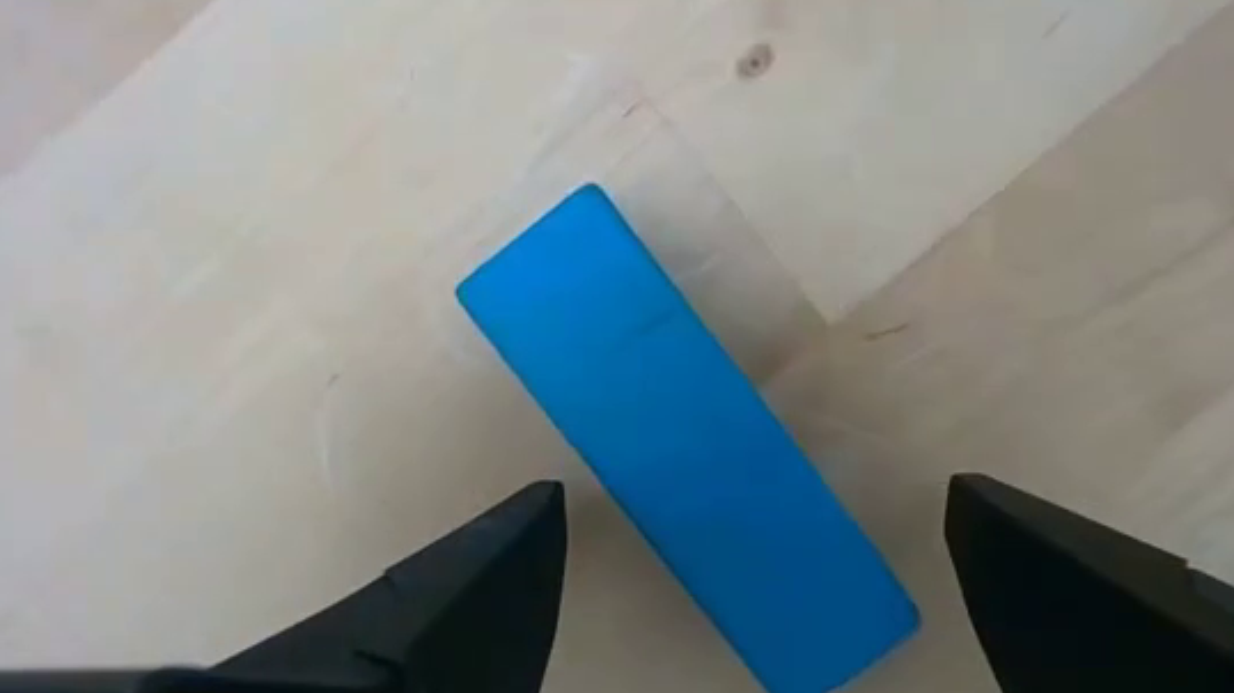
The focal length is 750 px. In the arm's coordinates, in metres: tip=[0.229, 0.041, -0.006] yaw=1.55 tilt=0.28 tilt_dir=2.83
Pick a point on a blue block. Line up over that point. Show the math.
Blue block: at (686, 547)
Spot straight below the gripper: (749, 520)
Error right in the image ≈ -0.010 m
Error up in the image ≈ 0.000 m
Image right, in the arm's axes = (cos(yaw), sin(yaw)) = (cos(1.55), sin(1.55)) = (0.021, 1.000)
Image up, in the arm's axes = (-sin(yaw), cos(yaw)) = (-1.000, 0.021)
Move = error right × image right + error up × image up = -0.010 × (0.021, 1.000) + 0.000 × (-1.000, 0.021) = (0.000, -0.010) m
Goal = tip + move = (0.229, 0.041) + (0.000, -0.010) = (0.229, 0.031) m
Distance to move = √(0.000² + (-0.010)²) = 0.010 m
Lined up before the move (within 0.02 m)? 0.010 < 0.02, so yes
